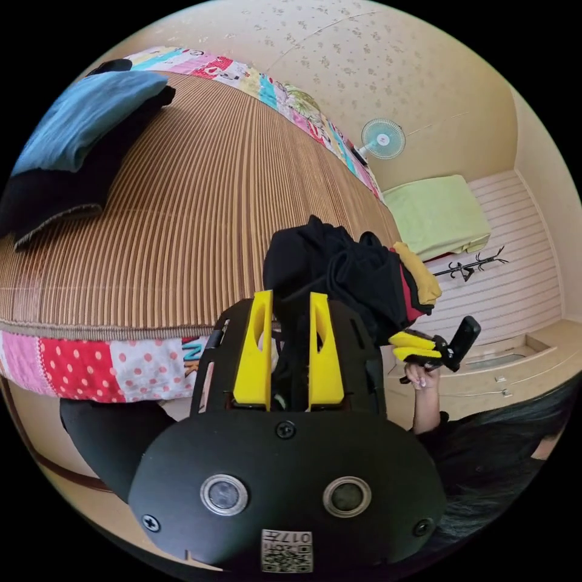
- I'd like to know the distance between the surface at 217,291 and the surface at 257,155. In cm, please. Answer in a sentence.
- The surface at 217,291 and the surface at 257,155 sit about 33.3 cm from each other.
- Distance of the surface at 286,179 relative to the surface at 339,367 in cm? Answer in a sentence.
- The surface at 286,179 lies at a distance from the surface at 339,367 of about 42.0 cm.
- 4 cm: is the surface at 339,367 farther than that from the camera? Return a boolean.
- true
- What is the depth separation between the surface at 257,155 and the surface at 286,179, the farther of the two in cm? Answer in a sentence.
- The extra depth of the surface at 286,179 over the surface at 257,155 is 4.9 cm.
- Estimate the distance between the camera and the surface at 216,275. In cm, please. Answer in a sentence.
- Along the camera's viewing axis, the surface at 216,275 is 19.6 cm out.
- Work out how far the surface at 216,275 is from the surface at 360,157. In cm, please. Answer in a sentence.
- Going straight from the surface at 216,275 to the surface at 360,157 covers 153.2 cm.
